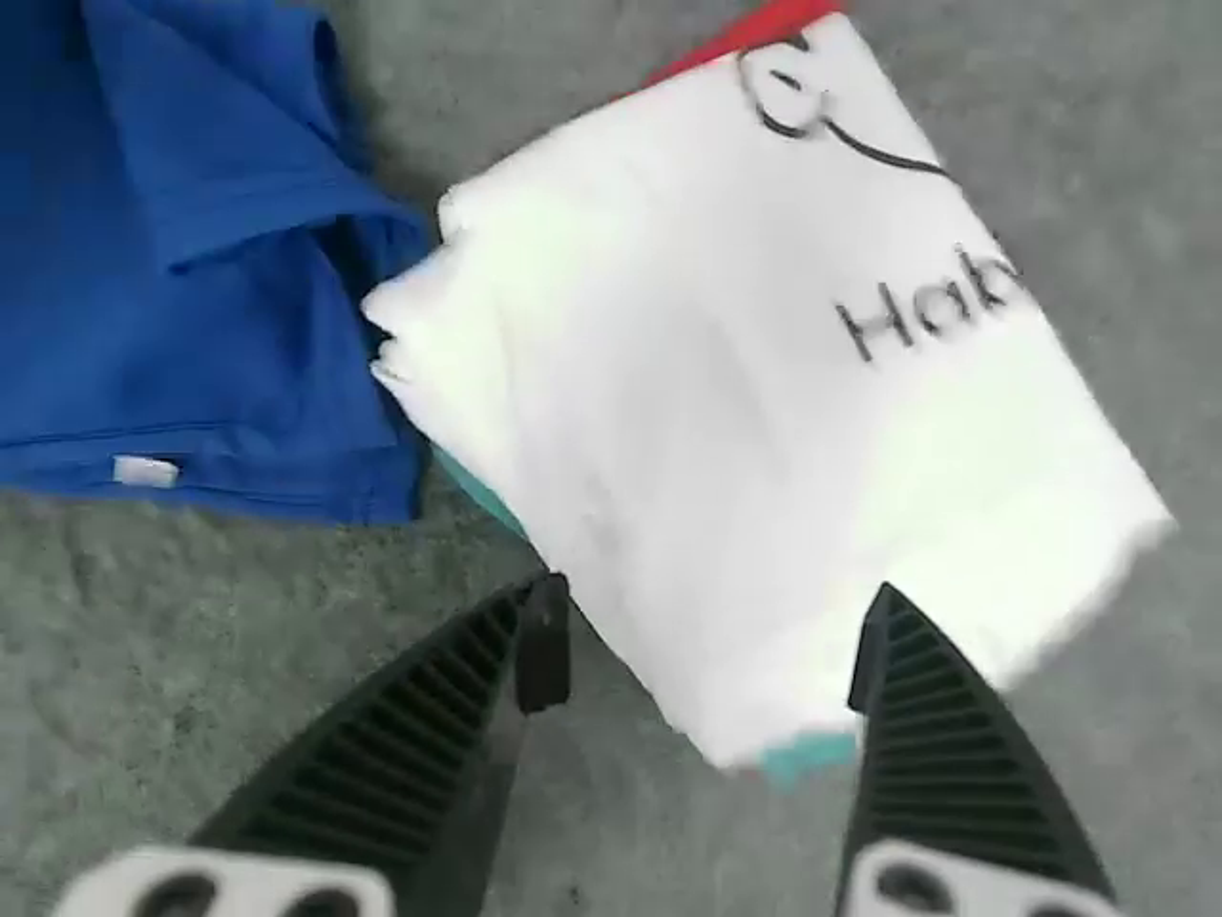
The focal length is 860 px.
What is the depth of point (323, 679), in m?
0.266
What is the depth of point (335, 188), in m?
0.222
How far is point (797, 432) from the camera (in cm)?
22.2
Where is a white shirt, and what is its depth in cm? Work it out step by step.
Pixel: (764, 440)
Opposite edges: (545, 561), (1004, 256)
Span in the image = √((1004 − 545)² + (561 − 256)²) = 551 px
Actual span ≈ 14.7 cm
Depth = focal length × actual span ÷ span in the image = 860 × 14.7 ÷ 551 = 22.9 cm
